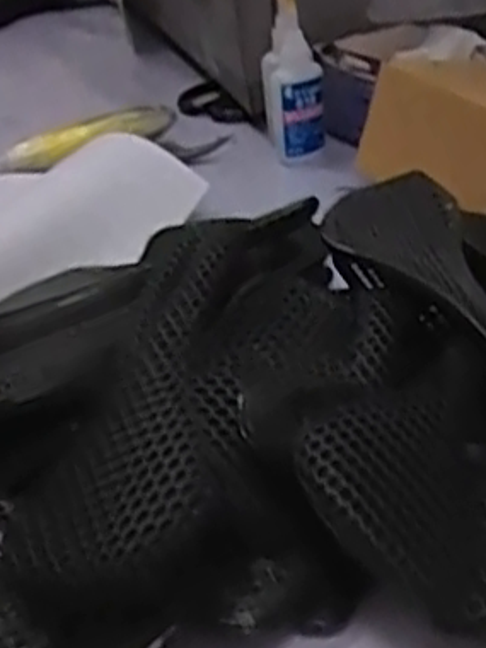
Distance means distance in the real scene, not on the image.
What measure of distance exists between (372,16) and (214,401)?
493 mm

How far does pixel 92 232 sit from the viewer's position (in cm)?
67.1

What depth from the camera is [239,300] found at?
47.2 cm

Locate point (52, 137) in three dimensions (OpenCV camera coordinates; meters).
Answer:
(-0.152, -0.148, 0.826)

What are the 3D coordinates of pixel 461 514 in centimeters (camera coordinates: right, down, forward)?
(8.2, 7.2, 36.8)

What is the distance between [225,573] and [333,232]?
209 millimetres

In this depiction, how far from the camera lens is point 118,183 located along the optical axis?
2.276ft

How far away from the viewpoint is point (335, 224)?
51.7cm

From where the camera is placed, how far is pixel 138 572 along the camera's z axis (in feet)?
1.173

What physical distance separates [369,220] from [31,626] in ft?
0.876

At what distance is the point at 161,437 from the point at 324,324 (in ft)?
0.395

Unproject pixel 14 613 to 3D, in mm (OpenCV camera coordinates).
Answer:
(-86, 109, 376)

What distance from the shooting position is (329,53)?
81.8cm

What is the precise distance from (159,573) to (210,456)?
0.060m

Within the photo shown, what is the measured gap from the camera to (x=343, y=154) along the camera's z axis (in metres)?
0.827

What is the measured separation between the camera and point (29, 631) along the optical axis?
364 millimetres

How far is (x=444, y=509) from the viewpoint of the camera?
36.8cm

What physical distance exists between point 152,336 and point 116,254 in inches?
9.92
